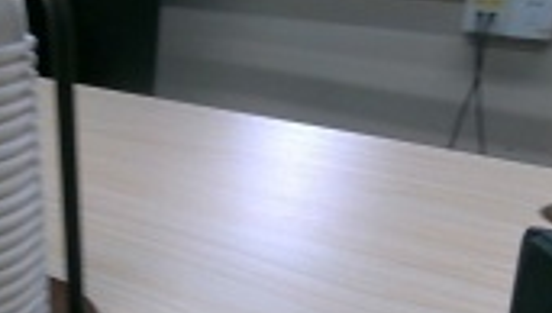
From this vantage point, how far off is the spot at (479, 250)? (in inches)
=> About 13.8 in.
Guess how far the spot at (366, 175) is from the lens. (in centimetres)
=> It's roughly 44.1 cm from the lens.
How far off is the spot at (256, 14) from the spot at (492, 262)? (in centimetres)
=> Looks like 141.1 cm.
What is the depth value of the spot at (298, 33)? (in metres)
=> It's 1.660 m away.
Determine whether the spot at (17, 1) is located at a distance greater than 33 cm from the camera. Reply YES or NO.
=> NO
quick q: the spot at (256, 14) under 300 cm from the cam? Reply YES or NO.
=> YES
